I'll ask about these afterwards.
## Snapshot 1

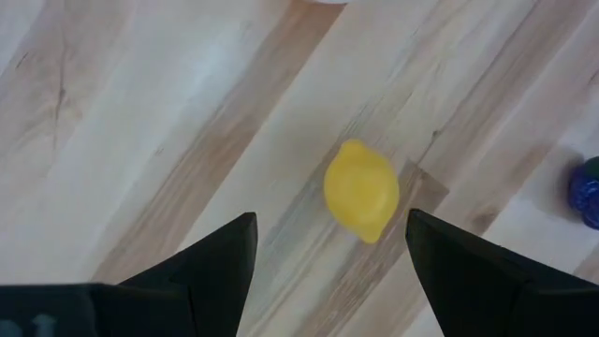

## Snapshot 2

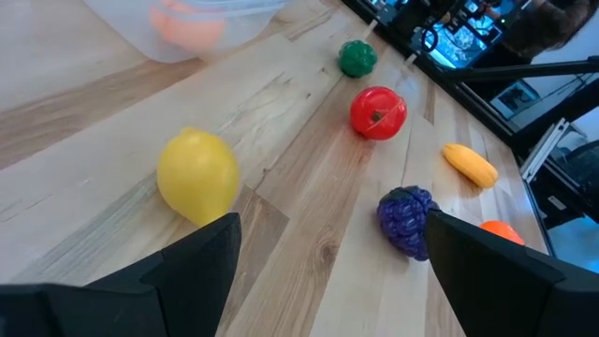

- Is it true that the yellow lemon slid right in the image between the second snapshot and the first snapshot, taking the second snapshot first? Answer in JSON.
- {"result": "yes"}
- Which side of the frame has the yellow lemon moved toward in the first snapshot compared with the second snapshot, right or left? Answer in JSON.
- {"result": "right"}
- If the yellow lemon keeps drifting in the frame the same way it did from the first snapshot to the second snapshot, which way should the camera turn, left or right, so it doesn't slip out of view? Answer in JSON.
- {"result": "left"}
